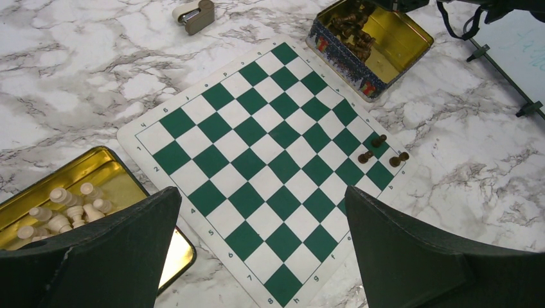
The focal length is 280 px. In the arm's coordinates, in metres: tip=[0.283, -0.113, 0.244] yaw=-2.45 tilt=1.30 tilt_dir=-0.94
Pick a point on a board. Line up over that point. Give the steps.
Board: pixel (256, 139)
Going straight down, the gripper lands at: (230, 244)
Error right in the image ≈ 0.029 m
Error up in the image ≈ 0.149 m
Image right, in the arm's axes = (cos(yaw), sin(yaw)) = (cos(-2.45), sin(-2.45)) = (-0.770, -0.638)
Image up, in the arm's axes = (-sin(yaw), cos(yaw)) = (0.638, -0.770)
Move = error right × image right + error up × image up = 0.029 × (-0.770, -0.638) + 0.149 × (0.638, -0.770) = (0.073, -0.133) m
Target = tip + move = (0.283, -0.113) + (0.073, -0.133) = (0.356, -0.246) m
Length of the move = √(0.073² + (-0.133)²) = 0.152 m
Lined up already (within 0.02 m)? 0.152 ≥ 0.02, so no
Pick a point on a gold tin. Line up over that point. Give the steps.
Gold tin: pixel (97, 168)
Going straight down, the gripper lands at: (230, 244)
Error right in the image ≈ -0.169 m
Error up in the image ≈ 0.084 m
Image right, in the arm's axes = (cos(yaw), sin(yaw)) = (cos(-2.45), sin(-2.45)) = (-0.770, -0.638)
Image up, in the arm's axes = (-sin(yaw), cos(yaw)) = (0.638, -0.770)
Move = error right × image right + error up × image up = -0.169 × (-0.770, -0.638) + 0.084 × (0.638, -0.770) = (0.184, 0.043) m
Target = tip + move = (0.283, -0.113) + (0.184, 0.043) = (0.467, -0.070) m
Length of the move = √(0.184² + 0.043²) = 0.189 m
Lined up already (within 0.02 m)? 0.189 ≥ 0.02, so no
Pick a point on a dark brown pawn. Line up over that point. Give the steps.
Dark brown pawn: pixel (377, 141)
Going straight down, the gripper lands at: (230, 244)
Error right in the image ≈ 0.222 m
Error up in the image ≈ 0.160 m
Image right, in the arm's axes = (cos(yaw), sin(yaw)) = (cos(-2.45), sin(-2.45)) = (-0.770, -0.638)
Image up, in the arm's axes = (-sin(yaw), cos(yaw)) = (0.638, -0.770)
Move = error right × image right + error up × image up = 0.222 × (-0.770, -0.638) + 0.160 × (0.638, -0.770) = (-0.069, -0.265) m
Target = tip + move = (0.283, -0.113) + (-0.069, -0.265) = (0.214, -0.378) m
Length of the move = √((-0.069)² + (-0.265)²) = 0.274 m
Lined up already (within 0.02 m)? 0.274 ≥ 0.02, so no
